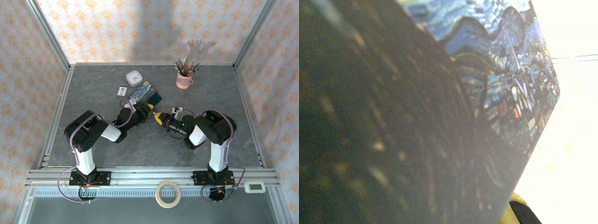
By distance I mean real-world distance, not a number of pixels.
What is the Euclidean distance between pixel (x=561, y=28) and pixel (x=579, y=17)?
~50 mm

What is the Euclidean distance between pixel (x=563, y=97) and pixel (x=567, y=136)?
~145 mm

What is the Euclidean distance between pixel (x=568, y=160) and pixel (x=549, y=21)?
~459 mm

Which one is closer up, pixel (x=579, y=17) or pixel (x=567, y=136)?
pixel (x=579, y=17)

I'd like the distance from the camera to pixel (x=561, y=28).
~576 mm

